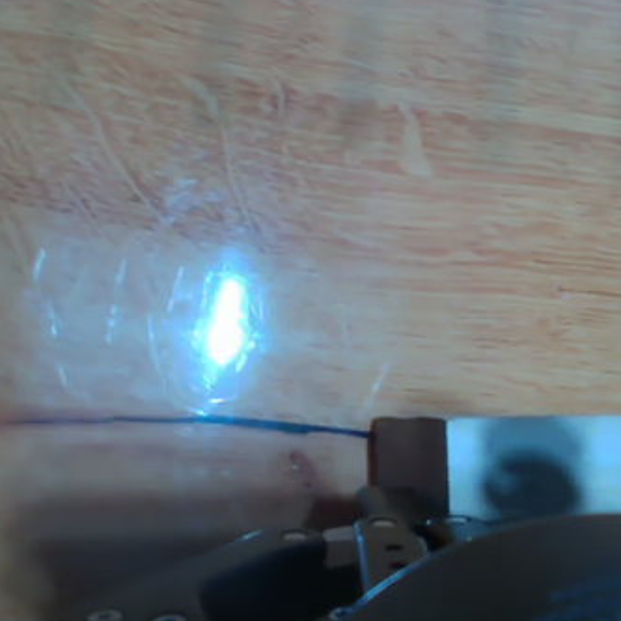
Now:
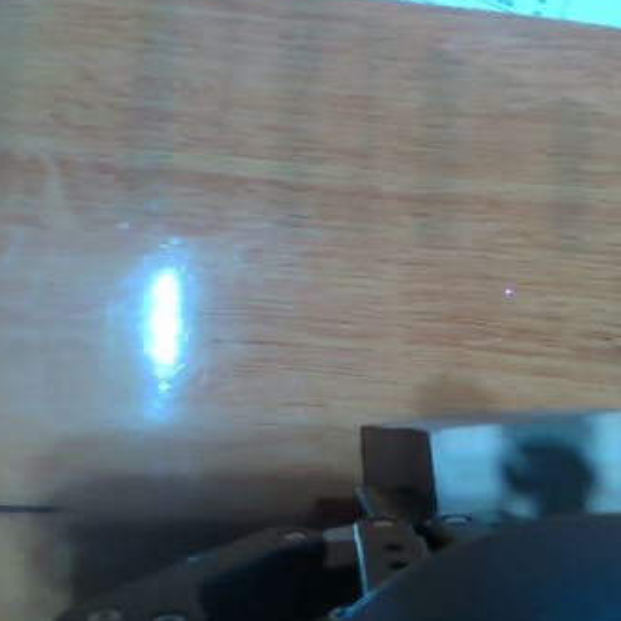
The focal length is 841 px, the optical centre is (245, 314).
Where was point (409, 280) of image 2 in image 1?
out of view
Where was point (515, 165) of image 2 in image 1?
out of view
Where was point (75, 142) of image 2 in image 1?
[432, 94]
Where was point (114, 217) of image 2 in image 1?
[467, 166]
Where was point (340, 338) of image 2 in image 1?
out of view
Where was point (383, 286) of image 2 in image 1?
out of view
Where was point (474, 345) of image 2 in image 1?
out of view
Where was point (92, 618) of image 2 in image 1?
on the gripper
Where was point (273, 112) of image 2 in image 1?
[614, 74]
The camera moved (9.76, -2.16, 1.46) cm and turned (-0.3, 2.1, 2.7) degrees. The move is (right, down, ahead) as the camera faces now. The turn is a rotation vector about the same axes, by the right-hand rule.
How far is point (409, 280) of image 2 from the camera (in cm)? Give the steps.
Match in image 1: out of view, so can't triangulate
Depth: about 26.5 cm
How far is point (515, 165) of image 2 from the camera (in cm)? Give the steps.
Match in image 1: out of view, so can't triangulate
Depth: about 27.5 cm
